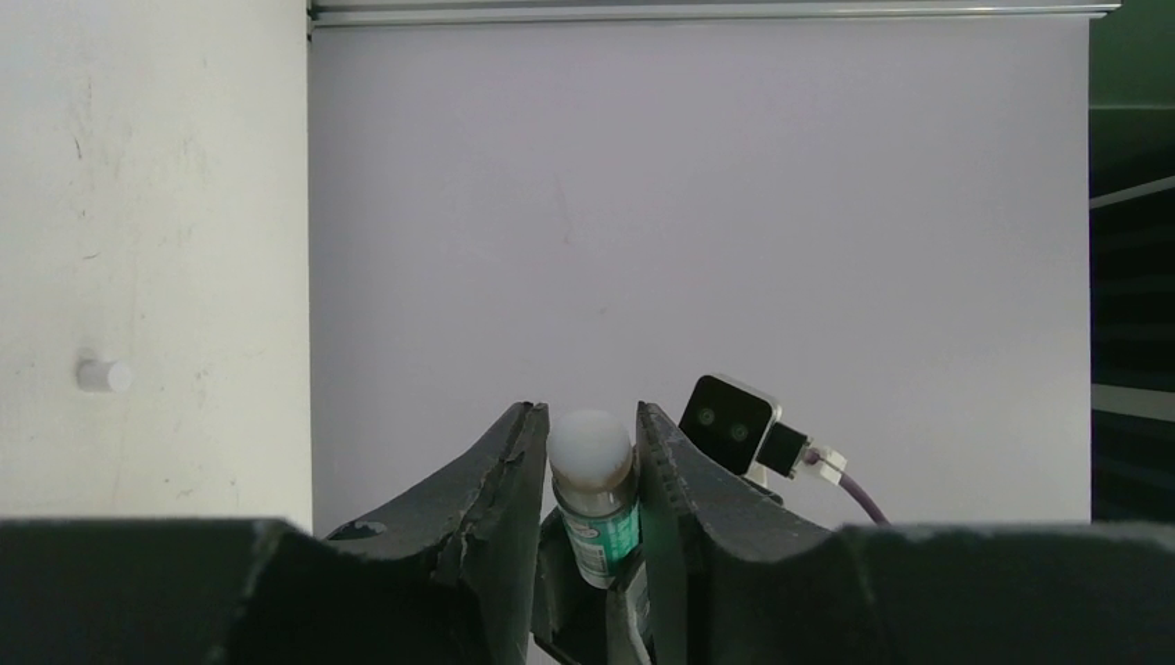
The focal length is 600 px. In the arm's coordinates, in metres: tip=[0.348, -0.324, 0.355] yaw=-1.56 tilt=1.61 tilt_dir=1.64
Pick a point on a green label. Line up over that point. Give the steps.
Green label: pixel (604, 534)
Spot straight below the gripper: left of the picture
Offset right in the picture ≈ 0.034 m
Offset up in the picture ≈ -0.004 m
Picture right, in the arm's axes = (cos(yaw), sin(yaw)) = (cos(-1.56), sin(-1.56)) = (0.011, -1.000)
Picture up, in the arm's axes = (-sin(yaw), cos(yaw)) = (1.000, 0.011)
Move = offset right × picture right + offset up × picture up = 0.034 × (0.011, -1.000) + (-0.004) × (1.000, 0.011) = (-0.004, -0.034) m
Target = tip + move = (0.348, -0.324) + (-0.004, -0.034) = (0.344, -0.358) m
Length of the move = √((-0.004)² + (-0.034)²) = 0.034 m
Lined up to begin with (within 0.02 m)? 0.034 ≥ 0.02, so no
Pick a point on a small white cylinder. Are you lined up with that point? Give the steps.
Small white cylinder: pixel (101, 374)
Spot straight below the gripper: left of the picture
Offset right in the picture ≈ -0.165 m, after correcting for the viewing angle (in raw pixels, the point is right of the landing spot)
Offset up in the picture ≈ 0.174 m
Picture right, in the arm's axes = (cos(yaw), sin(yaw)) = (cos(-1.56), sin(-1.56)) = (0.011, -1.000)
Picture up, in the arm's axes = (-sin(yaw), cos(yaw)) = (1.000, 0.011)
Move = offset right × picture right + offset up × picture up = -0.165 × (0.011, -1.000) + 0.174 × (1.000, 0.011) = (0.172, 0.167) m
Target = tip + move = (0.348, -0.324) + (0.172, 0.167) = (0.520, -0.157) m
Length of the move = √(0.172² + 0.167²) = 0.240 m
Lined up (within 0.02 m)? 0.240 ≥ 0.02, so no
